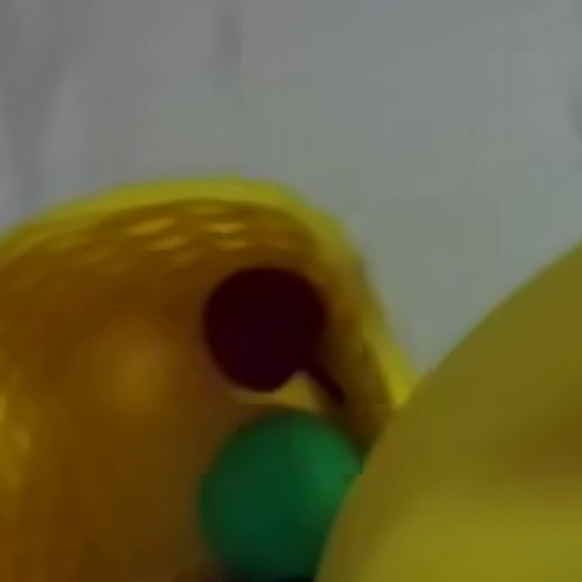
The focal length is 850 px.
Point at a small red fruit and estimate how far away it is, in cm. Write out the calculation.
Location: (262, 326)
Edges: (272, 269), (272, 389)
Span in pixels = 389 - 269 = 120 px
True span: about 4.8 cm
Depth = focal length * true span / span in pixels = 850 * 4.8 / 120 = 34.0 cm
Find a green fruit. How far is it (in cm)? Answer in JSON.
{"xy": [282, 497], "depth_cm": 30.7}
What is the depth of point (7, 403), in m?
0.318
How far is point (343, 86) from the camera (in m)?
0.340
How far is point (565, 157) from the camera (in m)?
0.330
